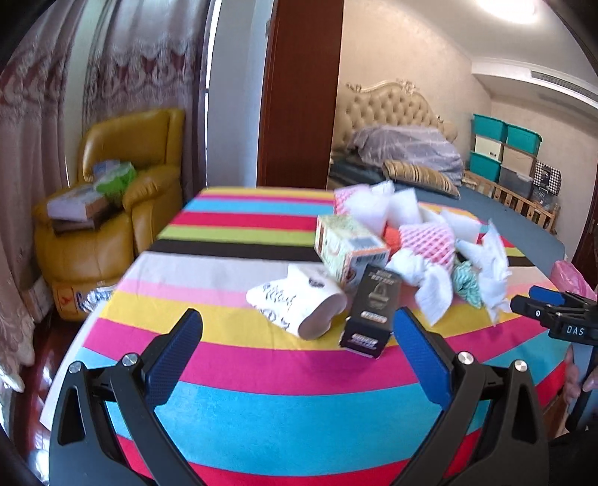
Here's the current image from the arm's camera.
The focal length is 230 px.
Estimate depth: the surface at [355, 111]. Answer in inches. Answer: 71.5
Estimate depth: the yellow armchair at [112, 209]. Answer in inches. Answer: 33.4
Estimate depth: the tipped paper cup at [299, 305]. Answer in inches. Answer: 6.6
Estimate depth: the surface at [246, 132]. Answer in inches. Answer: 54.1
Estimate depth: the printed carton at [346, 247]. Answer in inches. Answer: 8.8
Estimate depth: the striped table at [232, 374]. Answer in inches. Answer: 5.9
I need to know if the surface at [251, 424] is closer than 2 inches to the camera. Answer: no
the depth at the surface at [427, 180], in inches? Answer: 51.2
